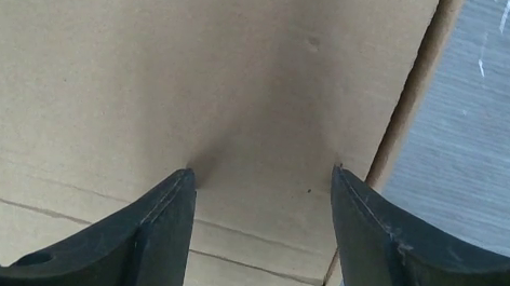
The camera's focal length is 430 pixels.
Q1. How far left or right of the fingertips is the cardboard at [139, 19]? Tell me briefly.
A1. 1.6 inches left, approximately.

Q2. How far does the hand have to reach forward to get level with the cardboard at [139, 19]? Tell me briefly.
A2. Around 1.5 inches forward.

